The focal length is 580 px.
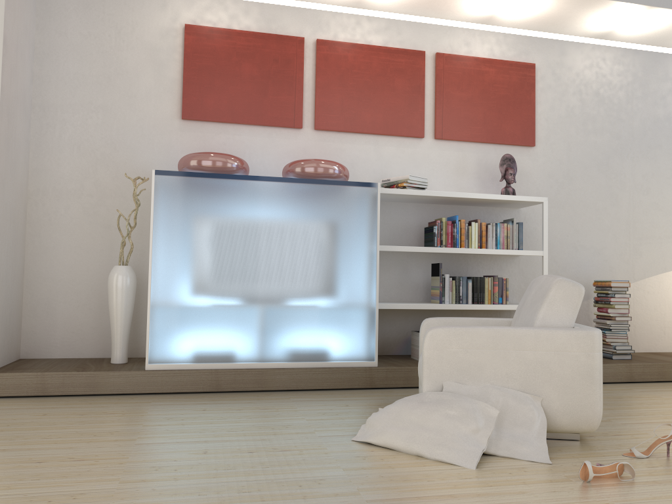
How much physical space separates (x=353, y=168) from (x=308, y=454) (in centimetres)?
297

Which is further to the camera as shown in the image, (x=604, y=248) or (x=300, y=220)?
(x=604, y=248)

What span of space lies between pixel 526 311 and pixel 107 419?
2.45 metres

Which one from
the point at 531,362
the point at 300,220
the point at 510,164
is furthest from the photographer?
the point at 510,164

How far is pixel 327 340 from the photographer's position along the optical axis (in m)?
4.30

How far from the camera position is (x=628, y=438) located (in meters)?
3.08

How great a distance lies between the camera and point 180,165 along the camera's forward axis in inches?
171

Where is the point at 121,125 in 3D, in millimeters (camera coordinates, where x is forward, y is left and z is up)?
(4697, 1729, 1025)

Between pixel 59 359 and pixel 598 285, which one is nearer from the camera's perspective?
pixel 59 359

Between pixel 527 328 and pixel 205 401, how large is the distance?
2098 millimetres

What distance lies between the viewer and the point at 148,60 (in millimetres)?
4766

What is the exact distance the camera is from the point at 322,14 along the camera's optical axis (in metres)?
5.12

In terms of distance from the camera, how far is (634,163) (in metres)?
5.77

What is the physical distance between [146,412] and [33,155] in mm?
2368

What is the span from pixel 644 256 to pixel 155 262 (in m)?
4.62

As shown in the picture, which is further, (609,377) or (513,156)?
(513,156)

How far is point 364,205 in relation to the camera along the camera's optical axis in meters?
4.41

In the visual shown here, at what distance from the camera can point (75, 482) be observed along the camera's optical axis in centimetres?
226

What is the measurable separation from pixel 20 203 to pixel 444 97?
11.9 ft

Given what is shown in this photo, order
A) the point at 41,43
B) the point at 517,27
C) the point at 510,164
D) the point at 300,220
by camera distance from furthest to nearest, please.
the point at 517,27
the point at 510,164
the point at 41,43
the point at 300,220

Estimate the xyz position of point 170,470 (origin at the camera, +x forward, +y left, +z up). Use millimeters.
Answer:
(2424, 687, -909)

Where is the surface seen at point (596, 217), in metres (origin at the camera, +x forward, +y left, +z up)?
(5.64, -2.53, 0.33)

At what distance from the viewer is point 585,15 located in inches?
207
